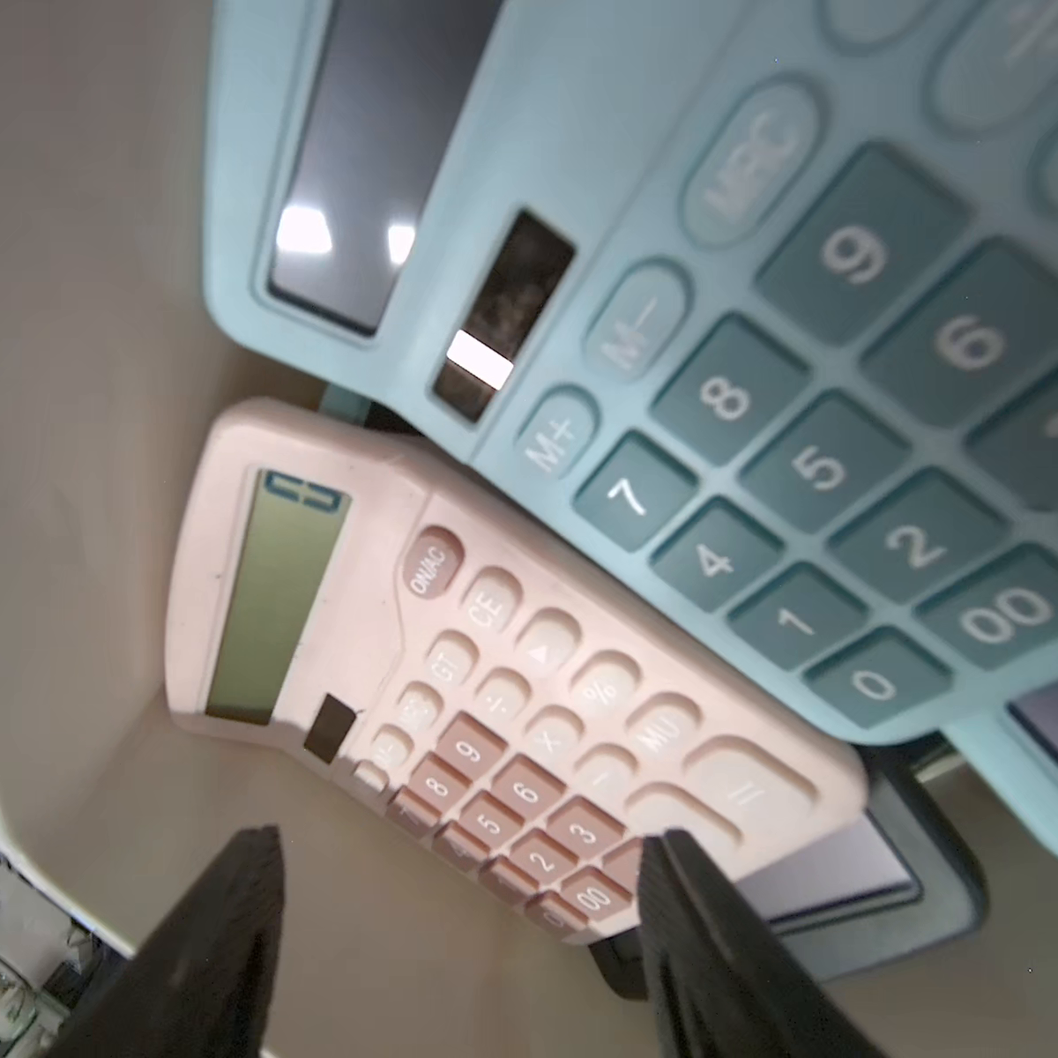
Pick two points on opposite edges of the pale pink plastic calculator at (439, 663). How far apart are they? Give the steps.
Real span ≈ 14.4 cm
Edges: (184, 519), (781, 856)
Apparent span = √((781 - 184)² + (856 - 519)²) = 686 px
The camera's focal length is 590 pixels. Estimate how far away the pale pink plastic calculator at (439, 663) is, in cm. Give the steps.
Depth = focal length × real span / apparent span = 590 × 14.4 / 686 = 12.4 cm
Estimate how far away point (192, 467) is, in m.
0.127
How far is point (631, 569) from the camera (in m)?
0.106
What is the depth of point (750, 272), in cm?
7.7
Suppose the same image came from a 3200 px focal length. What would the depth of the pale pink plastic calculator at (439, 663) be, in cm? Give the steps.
Depth = focal length × real span / apparent span = 3200 × 14.4 / 686 = 67.2 cm
